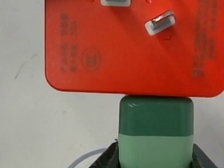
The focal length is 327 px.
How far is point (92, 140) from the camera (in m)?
0.316
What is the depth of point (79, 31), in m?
0.099
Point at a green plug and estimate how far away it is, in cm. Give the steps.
Position in the image: (154, 156)
Edge pixels: (118, 156), (191, 159)
Span in the image = √((191 − 118)² + (159 − 156)²) = 73 px
True span ≈ 2.6 cm
Depth = focal length × true span ÷ span in the image = 327 × 2.6 ÷ 73 = 11.6 cm
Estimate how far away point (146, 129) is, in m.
0.113
